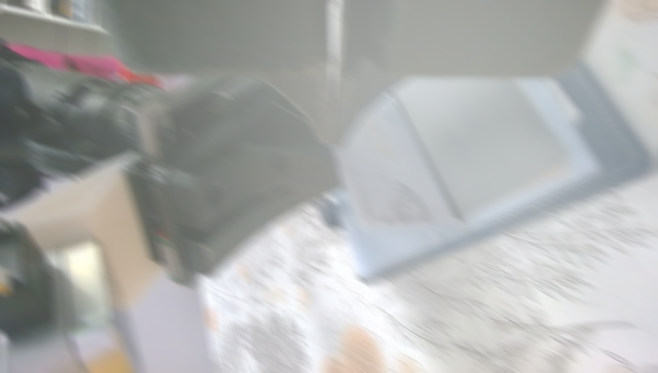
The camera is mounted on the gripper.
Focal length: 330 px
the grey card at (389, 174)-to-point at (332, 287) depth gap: 9.8 centimetres
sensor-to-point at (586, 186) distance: 12.4 centimetres
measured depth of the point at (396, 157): 17.0 centimetres
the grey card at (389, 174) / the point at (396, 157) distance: 1.4 centimetres
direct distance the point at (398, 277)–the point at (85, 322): 16.2 centimetres
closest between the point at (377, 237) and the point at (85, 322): The point at (85, 322)
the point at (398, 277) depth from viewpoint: 20.3 centimetres
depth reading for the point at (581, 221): 12.6 centimetres
